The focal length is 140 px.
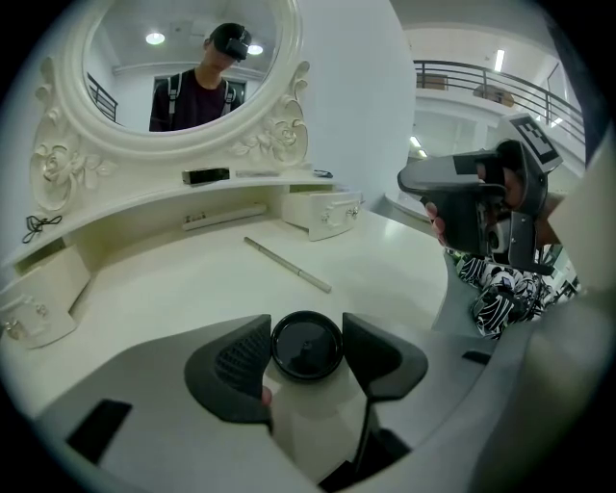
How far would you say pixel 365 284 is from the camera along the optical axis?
0.550ft

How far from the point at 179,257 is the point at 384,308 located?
0.277 metres

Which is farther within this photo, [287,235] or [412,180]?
[287,235]

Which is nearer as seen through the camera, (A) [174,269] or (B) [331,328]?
(B) [331,328]

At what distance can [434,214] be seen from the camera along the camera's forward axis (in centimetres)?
13.0

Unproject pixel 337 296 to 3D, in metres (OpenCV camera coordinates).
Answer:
(0.032, 0.055, 0.150)

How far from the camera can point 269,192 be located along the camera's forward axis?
321 mm

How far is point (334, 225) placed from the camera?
25.7 cm

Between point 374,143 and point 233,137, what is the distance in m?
0.755

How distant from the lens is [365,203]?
863 millimetres

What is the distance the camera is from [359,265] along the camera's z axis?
201 mm

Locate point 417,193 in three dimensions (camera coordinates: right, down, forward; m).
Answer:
(0.116, -0.055, 0.129)

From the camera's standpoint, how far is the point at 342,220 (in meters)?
0.267

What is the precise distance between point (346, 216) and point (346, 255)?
0.290 feet

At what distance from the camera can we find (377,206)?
3.405 ft

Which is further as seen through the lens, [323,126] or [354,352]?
[323,126]

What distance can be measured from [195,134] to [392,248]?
432mm
